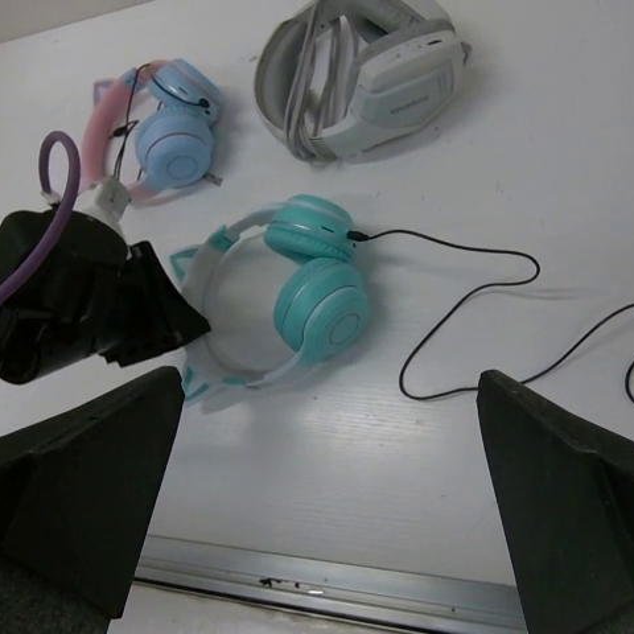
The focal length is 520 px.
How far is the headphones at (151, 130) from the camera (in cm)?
57.2
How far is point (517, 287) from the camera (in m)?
0.446
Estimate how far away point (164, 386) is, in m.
0.136
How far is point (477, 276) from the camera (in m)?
0.461
